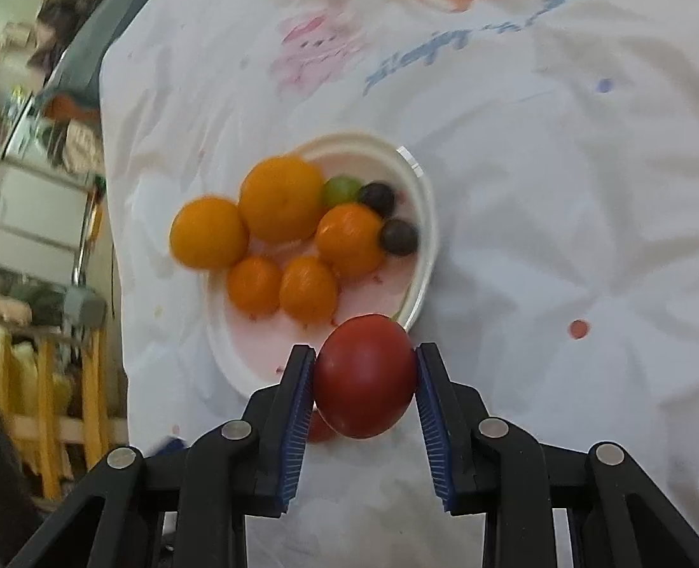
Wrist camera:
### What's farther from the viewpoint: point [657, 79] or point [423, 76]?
Point [423, 76]

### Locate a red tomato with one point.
[366, 383]

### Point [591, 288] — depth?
165 millimeters

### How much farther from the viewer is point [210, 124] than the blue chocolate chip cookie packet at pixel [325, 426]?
I can't see the blue chocolate chip cookie packet here.

